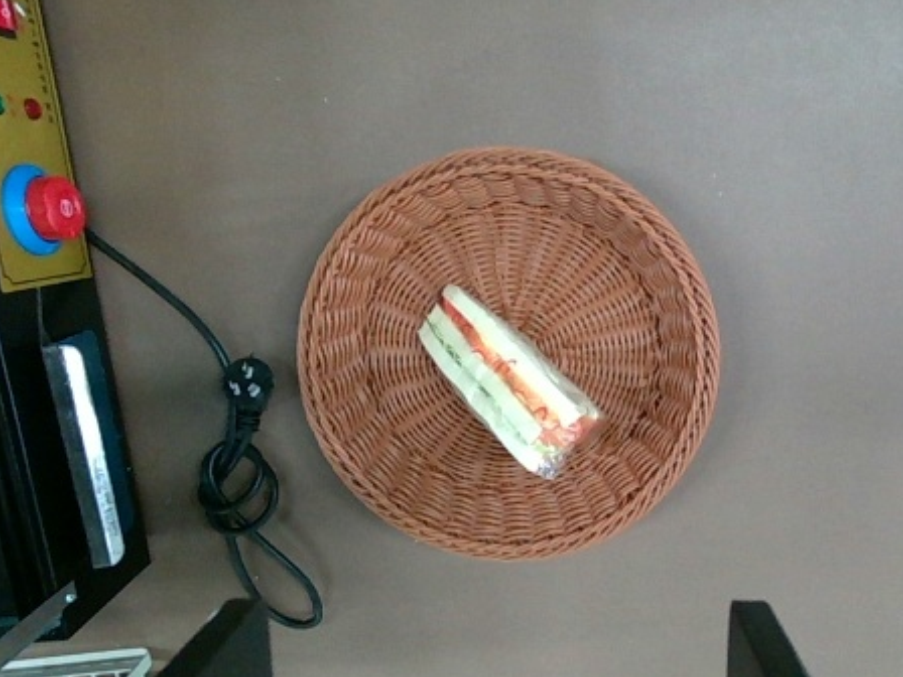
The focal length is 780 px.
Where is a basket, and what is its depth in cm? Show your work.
Location: (539, 230)
Edges: (299, 353), (718, 353)
Size in the image = 718 - 299 = 419 px
Real size: about 28.9 cm
Distance = focal length * real size / size in the image = 780 * 28.9 / 419 = 53.8 cm
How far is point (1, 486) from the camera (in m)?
0.476
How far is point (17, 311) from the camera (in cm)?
47.8
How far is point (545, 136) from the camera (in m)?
0.562
